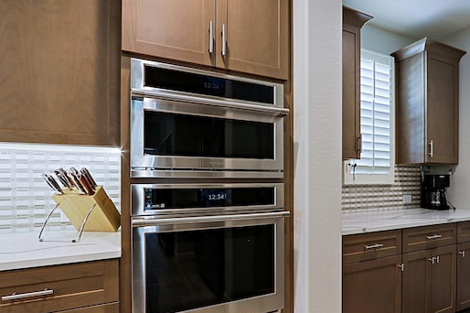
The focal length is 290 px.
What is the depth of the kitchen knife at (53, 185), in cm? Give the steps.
Opposite edges: (44, 173), (61, 194)
Physical span across the view ≈ 14.1 cm
Span in the image = √((61 - 44)² + (194 - 173)²) = 27 px
Depth = focal length × physical span / span in the image = 290 × 14.1 / 27 = 151.4 cm
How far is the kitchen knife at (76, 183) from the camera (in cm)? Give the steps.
Opposite edges: (69, 171), (84, 194)
Physical span across the view ≈ 14.6 cm
Span in the image = √((84 - 69)² + (194 - 171)²) = 27 px
Depth = focal length × physical span / span in the image = 290 × 14.6 / 27 = 156.8 cm
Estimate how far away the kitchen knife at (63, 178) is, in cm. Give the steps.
Opposite edges: (58, 168), (70, 190)
Physical span across the view ≈ 13.1 cm
Span in the image = √((70 - 58)² + (190 - 168)²) = 25 px
Depth = focal length × physical span / span in the image = 290 × 13.1 / 25 = 152.0 cm
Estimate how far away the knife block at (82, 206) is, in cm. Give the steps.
Opposite edges: (52, 195), (117, 230)
Physical span across the view ≈ 40.4 cm
Span in the image = √((117 - 52)² + (230 - 195)²) = 74 px
Depth = focal length × physical span / span in the image = 290 × 40.4 / 74 = 158.3 cm
